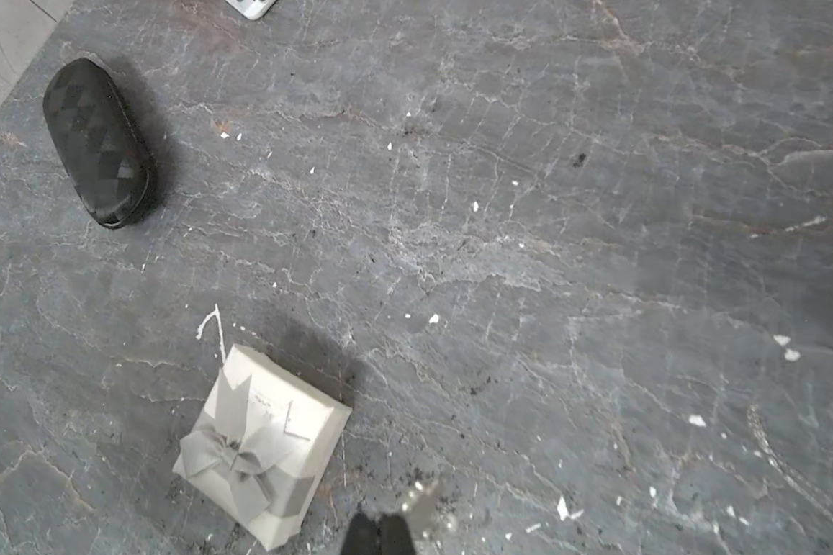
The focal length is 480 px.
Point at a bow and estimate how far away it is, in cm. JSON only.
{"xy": [217, 449], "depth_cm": 25.7}
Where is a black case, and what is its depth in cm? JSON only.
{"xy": [106, 158], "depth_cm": 34.9}
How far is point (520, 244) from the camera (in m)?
0.28
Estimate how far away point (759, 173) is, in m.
0.25
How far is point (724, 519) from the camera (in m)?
0.22
